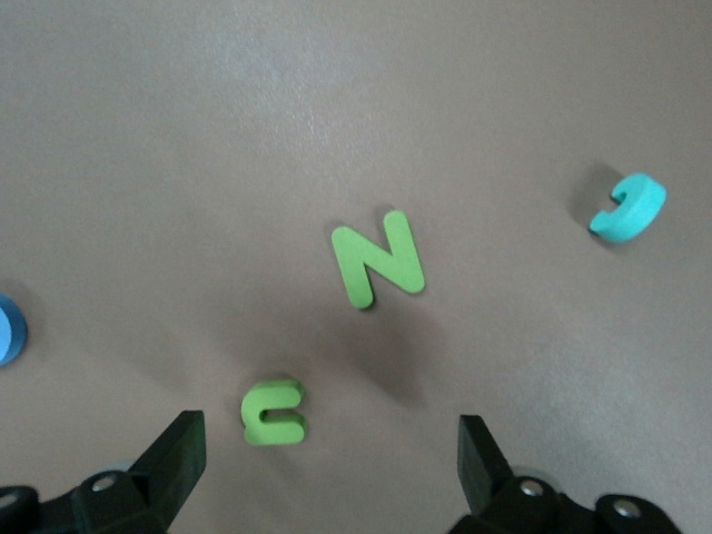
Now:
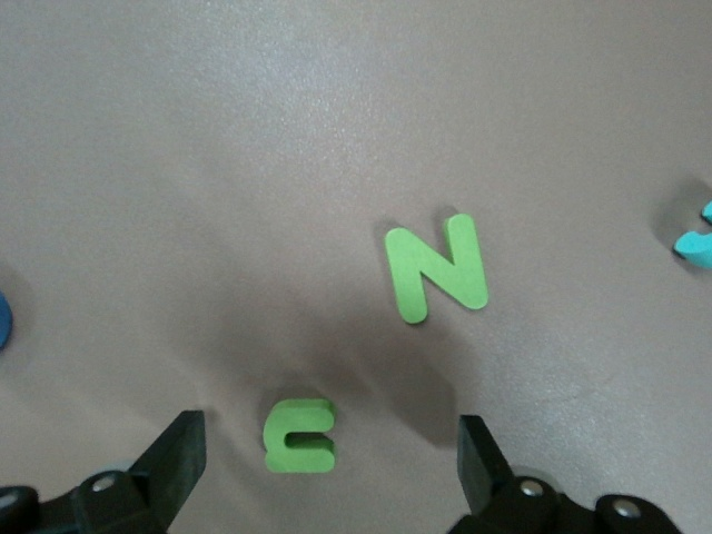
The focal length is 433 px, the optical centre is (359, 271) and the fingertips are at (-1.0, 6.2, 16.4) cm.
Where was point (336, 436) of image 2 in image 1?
[305, 411]
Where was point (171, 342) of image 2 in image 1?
[161, 338]
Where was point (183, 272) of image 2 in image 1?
[167, 277]
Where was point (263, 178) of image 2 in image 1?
[232, 186]
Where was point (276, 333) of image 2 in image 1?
[248, 324]
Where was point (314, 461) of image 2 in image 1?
[286, 433]
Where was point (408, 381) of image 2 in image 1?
[364, 359]
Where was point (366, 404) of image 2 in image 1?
[330, 381]
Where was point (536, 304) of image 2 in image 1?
[470, 285]
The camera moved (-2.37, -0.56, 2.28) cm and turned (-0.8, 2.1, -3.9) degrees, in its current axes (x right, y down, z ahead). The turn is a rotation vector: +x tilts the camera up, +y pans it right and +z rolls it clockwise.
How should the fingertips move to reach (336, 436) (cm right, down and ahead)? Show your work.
Match in image 1: (305, 411)
Lens distortion: small
Without the rotation = (305, 411) rotated by (0.8, -2.1, 3.9) degrees = (280, 401)
Disparity in x = 280 - 336 = -56 px
Pixels from centre = 280 - 359 = -79 px
Depth = (focal length * move right - pixels from centre * move ahead) / disparity = (433 * (-2.37) - (-79) * 2.28) / (-56) = (-1026.21 - (-180.12)) / (-56) = -846.09 / (-56) = 15.1 cm
Right of the camera = (x - centre x) * depth / focal length = (336 - 359) * 15.1 / 433 = -0.8 cm
Down from the camera = (y - centre y) * depth / focal length = (436 - 271) * 15.1 / 433 = 5.8 cm
From the fingertips = (right, down, depth) - fingertips = (-0.8, 5.8, 15.1) - (-1.0, 6.2, 16.4) = (0.2, -0.4, -1.3) cm
Is that point where the fingertips would close? yes
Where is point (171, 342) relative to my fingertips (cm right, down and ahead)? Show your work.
Match in image 1: (161, 338)
Lens distortion: small
Without the rotation = (161, 338) rotated by (0.8, -2.1, 3.9) degrees = (138, 319)
Disparity in x = 138 - 171 = -33 px
Pixels from centre = 138 - 359 = -221 px
Depth = (focal length * move right - pixels from centre * move ahead) / disparity = (433 * (-2.37) - (-221) * 2.28) / (-33) = (-1026.21 - (-503.88)) / (-33) = -522.33 / (-33) = 15.8 cm
Right of the camera = (x - centre x) * depth / focal length = (171 - 359) * 15.8 / 433 = -6.9 cm
Down from the camera = (y - centre y) * depth / focal length = (342 - 271) * 15.8 / 433 = 2.6 cm
From the fingertips = (right, down, depth) - fingertips = (-6.9, 2.6, 15.8) - (-1.0, 6.2, 16.4) = (-5.9, -3.6, -0.6) cm
Is that point where the fingertips would close? no
